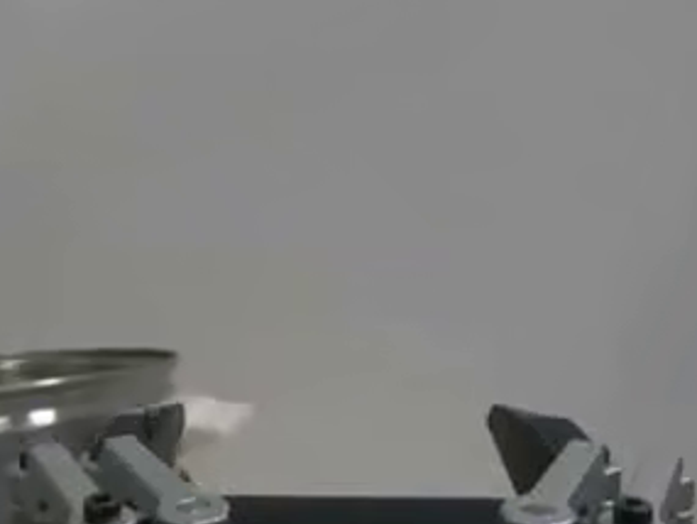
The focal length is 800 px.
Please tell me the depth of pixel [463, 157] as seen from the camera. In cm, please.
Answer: about 61.5 cm
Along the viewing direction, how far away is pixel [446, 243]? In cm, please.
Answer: about 62.0 cm
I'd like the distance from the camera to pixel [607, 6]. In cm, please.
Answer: about 60.9 cm
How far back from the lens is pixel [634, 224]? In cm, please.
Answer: about 63.2 cm
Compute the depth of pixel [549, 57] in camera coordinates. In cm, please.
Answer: about 61.1 cm
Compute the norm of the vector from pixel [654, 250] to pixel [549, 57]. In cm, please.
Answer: about 17.1 cm
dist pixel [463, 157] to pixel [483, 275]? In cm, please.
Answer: about 9.1 cm
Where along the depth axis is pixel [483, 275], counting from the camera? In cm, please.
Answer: about 62.5 cm
